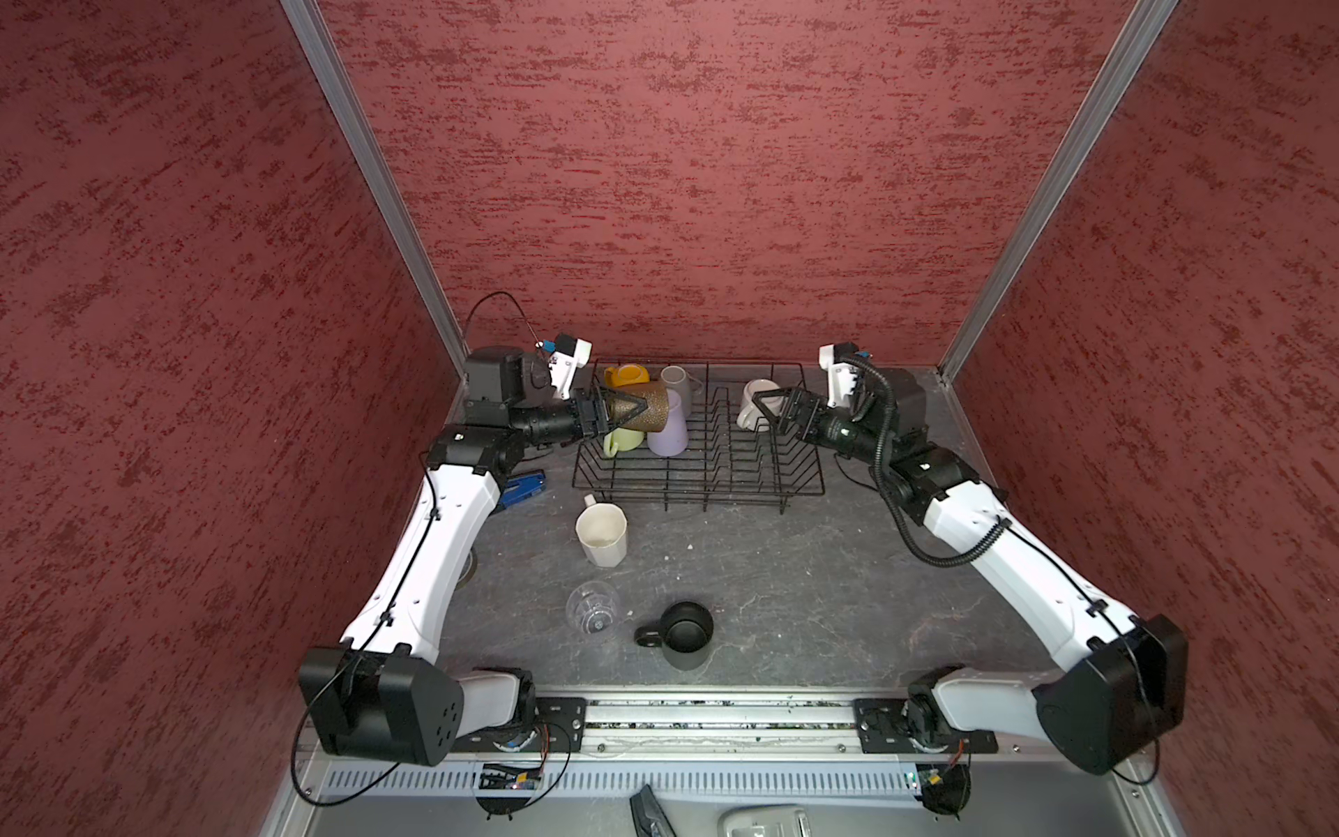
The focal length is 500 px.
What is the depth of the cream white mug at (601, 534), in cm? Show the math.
Real size ≈ 10.7 cm
Endpoints: (601, 502), (601, 566)
Apparent size = 566 − 502 = 64 px
Depth = focal length × real size / apparent size = 500 × 10.7 / 64 = 83.6 cm
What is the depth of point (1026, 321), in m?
1.00
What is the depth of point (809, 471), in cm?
95.3
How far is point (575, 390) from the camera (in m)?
0.63
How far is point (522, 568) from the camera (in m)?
0.92
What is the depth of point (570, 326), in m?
1.18
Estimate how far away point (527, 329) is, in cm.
118.8
